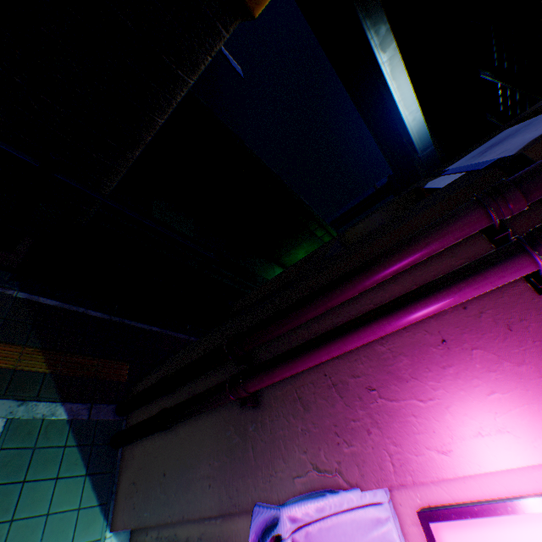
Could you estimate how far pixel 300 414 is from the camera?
2.45 metres

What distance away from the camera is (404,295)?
189 centimetres

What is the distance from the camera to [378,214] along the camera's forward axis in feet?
17.3

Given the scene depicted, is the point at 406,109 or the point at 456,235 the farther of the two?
the point at 406,109

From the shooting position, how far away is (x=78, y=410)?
3949 millimetres

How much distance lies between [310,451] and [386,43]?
52.3 feet

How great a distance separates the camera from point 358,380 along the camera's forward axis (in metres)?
2.23

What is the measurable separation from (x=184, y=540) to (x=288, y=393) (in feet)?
7.42

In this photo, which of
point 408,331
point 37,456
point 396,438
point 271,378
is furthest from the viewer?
point 37,456

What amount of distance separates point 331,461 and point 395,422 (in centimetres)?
61

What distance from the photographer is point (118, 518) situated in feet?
11.6

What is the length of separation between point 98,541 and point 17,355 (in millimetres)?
2638

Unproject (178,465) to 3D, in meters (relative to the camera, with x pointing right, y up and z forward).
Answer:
(-1.10, -2.30, 3.20)

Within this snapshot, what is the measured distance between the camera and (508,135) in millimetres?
3334

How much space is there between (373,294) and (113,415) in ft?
14.3

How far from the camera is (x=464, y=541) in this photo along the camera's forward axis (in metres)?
1.57

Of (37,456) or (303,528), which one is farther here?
(37,456)

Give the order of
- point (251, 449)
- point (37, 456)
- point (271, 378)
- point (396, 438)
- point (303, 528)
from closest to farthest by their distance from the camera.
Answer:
1. point (303, 528)
2. point (396, 438)
3. point (271, 378)
4. point (251, 449)
5. point (37, 456)

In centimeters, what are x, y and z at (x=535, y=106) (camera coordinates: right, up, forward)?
(431, 269, 442)

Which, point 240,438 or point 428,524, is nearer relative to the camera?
point 428,524

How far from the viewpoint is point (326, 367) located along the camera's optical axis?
2.45 meters

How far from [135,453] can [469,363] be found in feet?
14.1

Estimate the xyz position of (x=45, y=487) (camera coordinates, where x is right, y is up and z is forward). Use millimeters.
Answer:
(-2765, -2651, 3320)
